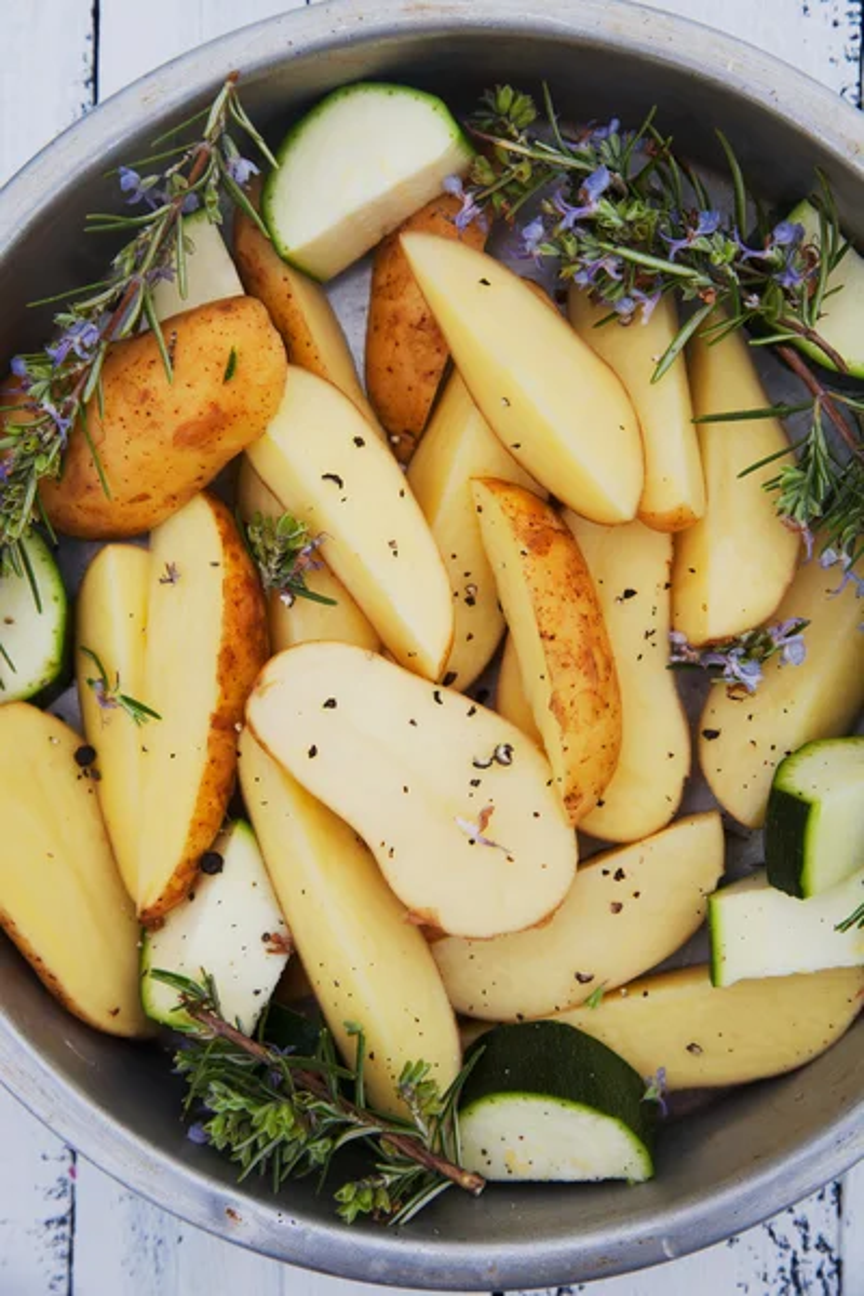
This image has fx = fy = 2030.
Along the camera's viewing axis, the potato wedge located at column 195, row 694 is 17.1 in out.
The segment joining the potato wedge located at column 195, row 694 and the zucchini slice located at column 221, row 936 has a length of 2.1 in.
The actual distance between the point at column 240, row 912 and the point at column 76, row 631 is close to 2.9 in.
The distance from the camera to the point at column 76, row 631 is 17.9 in.
The camera depth at the zucchini slice located at column 221, row 936 is 17.4 in.
